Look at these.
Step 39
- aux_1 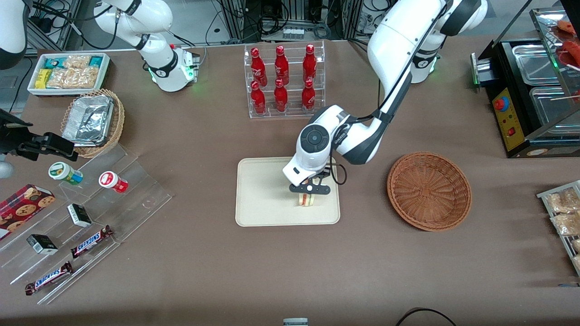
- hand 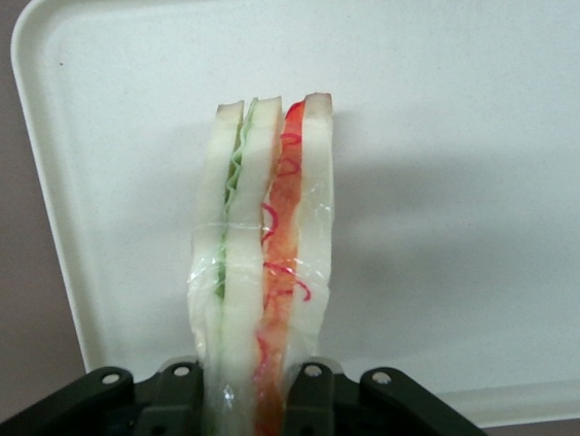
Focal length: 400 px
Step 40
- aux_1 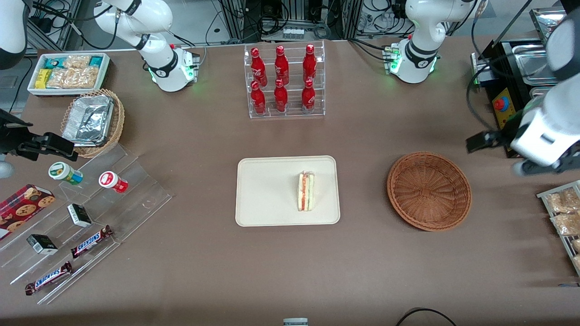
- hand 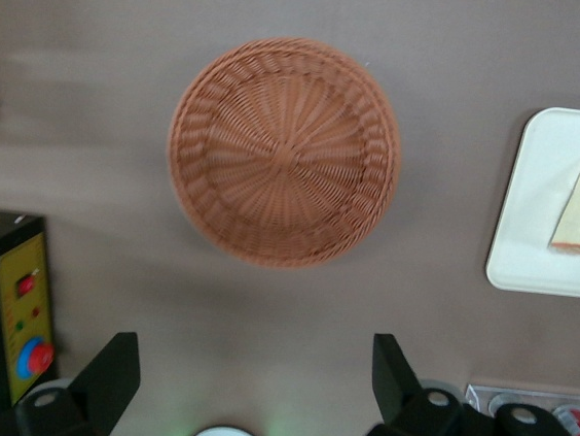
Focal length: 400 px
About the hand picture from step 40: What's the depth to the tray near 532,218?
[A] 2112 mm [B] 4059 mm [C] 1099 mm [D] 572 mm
D
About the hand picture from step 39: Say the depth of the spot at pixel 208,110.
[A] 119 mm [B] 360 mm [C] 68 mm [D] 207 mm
D
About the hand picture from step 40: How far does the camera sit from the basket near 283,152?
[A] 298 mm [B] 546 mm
B
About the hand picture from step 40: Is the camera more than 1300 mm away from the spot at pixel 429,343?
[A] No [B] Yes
A
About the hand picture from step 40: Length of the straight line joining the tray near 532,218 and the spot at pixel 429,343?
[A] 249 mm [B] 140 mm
A
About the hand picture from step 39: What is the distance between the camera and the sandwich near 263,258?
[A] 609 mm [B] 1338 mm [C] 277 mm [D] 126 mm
D
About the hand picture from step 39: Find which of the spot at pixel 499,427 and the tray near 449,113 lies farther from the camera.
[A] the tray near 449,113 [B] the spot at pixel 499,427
B
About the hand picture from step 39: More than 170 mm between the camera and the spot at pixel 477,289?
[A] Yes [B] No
A
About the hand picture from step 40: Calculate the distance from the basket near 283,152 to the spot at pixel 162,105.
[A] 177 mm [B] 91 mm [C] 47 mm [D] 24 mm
A
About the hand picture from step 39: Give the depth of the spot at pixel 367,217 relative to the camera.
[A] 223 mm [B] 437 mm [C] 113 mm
A
